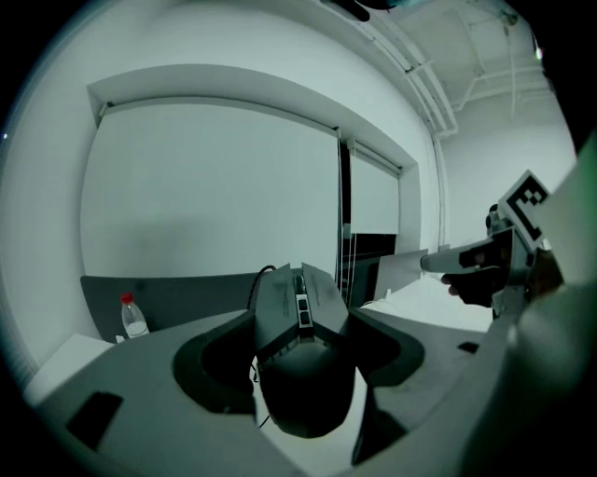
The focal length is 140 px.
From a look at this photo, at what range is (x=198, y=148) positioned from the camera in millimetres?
411

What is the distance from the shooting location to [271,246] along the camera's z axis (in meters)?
0.58

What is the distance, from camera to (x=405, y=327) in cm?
5.6

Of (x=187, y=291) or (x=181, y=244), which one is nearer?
(x=187, y=291)

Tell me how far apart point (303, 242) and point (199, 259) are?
44.2 cm

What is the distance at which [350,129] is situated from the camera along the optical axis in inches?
27.81

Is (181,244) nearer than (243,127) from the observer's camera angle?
Yes

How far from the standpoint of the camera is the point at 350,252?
0.88 meters

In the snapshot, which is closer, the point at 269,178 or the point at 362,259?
the point at 269,178

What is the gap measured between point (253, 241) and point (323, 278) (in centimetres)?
48.0

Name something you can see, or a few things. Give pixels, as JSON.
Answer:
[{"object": "computer mouse", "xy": [303, 372]}]

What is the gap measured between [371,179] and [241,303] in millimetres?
1110

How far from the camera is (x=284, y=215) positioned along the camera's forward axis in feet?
1.96

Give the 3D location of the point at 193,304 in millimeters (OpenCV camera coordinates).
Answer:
(-287, 172, 301)

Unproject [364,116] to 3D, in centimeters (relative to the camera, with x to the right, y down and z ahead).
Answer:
(35.6, -69.6, 60.1)

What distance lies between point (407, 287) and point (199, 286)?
1.13 meters

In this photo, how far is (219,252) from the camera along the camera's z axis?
48.7 cm

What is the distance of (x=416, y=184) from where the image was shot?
3.296ft
